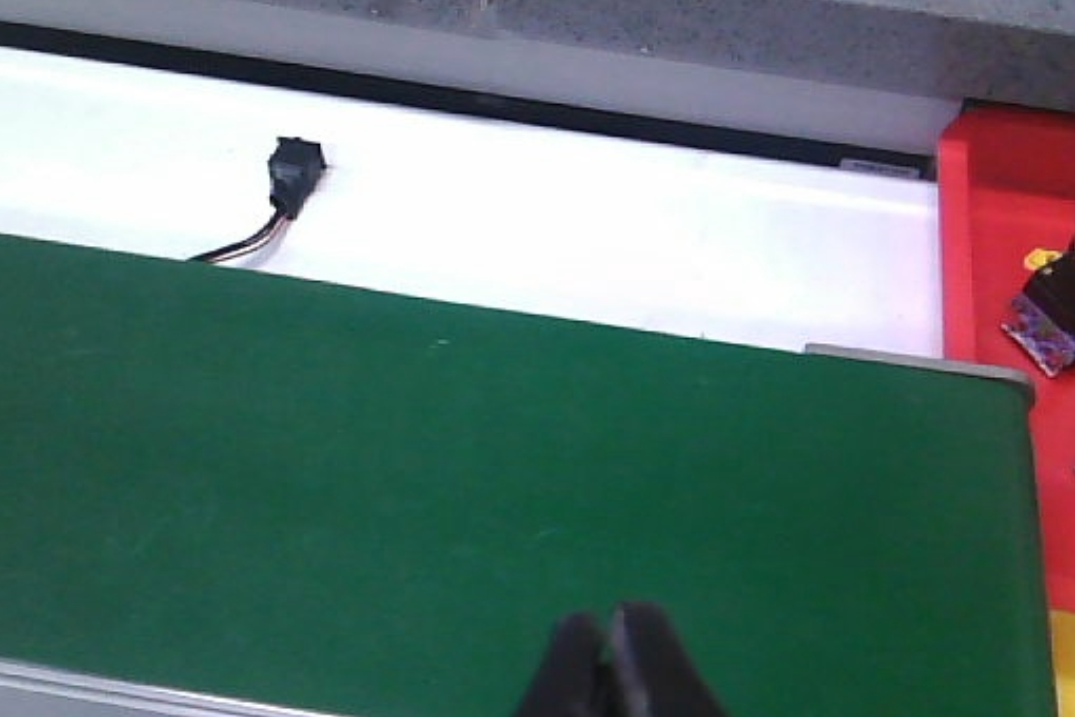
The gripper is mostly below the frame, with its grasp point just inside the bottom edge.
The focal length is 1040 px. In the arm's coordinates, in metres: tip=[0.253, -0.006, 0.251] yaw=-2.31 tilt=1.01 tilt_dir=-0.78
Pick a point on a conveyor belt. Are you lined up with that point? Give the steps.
Conveyor belt: pixel (462, 498)
Where the gripper would land if it went straight down: below the image
Offset right in the image ≈ -0.040 m
Offset up in the image ≈ 0.127 m
Image right, in the arm's axes = (cos(yaw), sin(yaw)) = (cos(-2.31), sin(-2.31)) = (-0.674, -0.739)
Image up, in the arm's axes = (-sin(yaw), cos(yaw)) = (0.739, -0.674)
Move = offset right × image right + offset up × image up = -0.040 × (-0.674, -0.739) + 0.127 × (0.739, -0.674) = (0.121, -0.056) m
New position = tip + move = (0.253, -0.006) + (0.121, -0.056) = (0.374, -0.062) m
Length of the move = √(0.121² + (-0.056)²) = 0.133 m
Lined up (within 0.02 m)? 0.133 ≥ 0.02, so no
